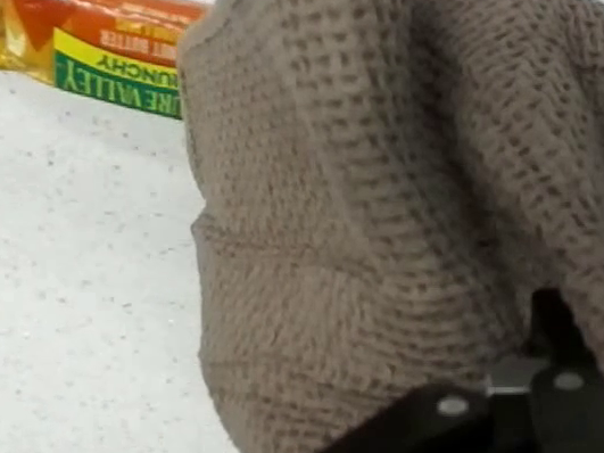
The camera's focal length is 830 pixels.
### Distance of the spot at [524, 183] from camera < 23 centimeters? (yes/no)
yes

### What depth does the camera see the spot at [596, 329] at?
The camera is 12.9 centimeters from the spot at [596, 329].

### The spot at [124, 176] is how far from the camera?
36.5 centimeters from the camera.

### How far from the camera would you say the spot at [63, 138] is?
Roughly 36.0 centimeters from the viewpoint.

### Length of the straight line joining the spot at [524, 183] and the spot at [98, 397]?
The distance is about 33.3 centimeters.

### The spot at [57, 442] closer than the spot at [410, 278]? (yes/no)
no

### depth from camera for the spot at [98, 397]
About 43.1 centimeters.

